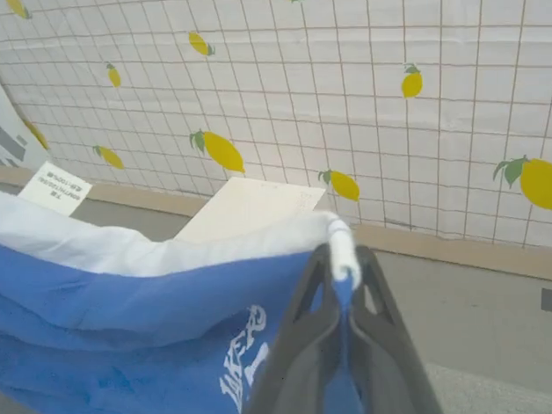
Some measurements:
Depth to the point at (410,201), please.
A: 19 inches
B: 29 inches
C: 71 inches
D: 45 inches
B
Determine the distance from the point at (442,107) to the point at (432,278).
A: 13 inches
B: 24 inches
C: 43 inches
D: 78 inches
A
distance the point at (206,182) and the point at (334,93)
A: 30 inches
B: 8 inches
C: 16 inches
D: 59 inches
C
